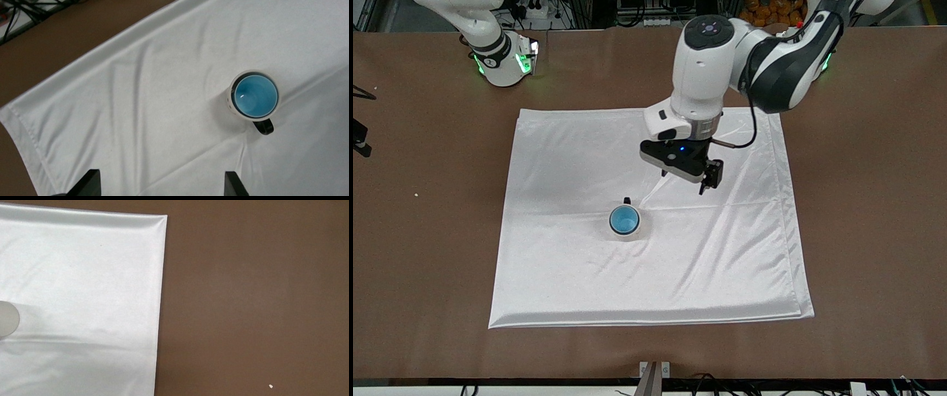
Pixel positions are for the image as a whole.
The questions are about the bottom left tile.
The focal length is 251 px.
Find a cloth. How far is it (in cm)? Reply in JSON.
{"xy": [78, 283], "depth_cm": 61.5}
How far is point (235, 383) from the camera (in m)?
0.625
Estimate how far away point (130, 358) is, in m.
0.620
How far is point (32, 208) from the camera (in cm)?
60.8
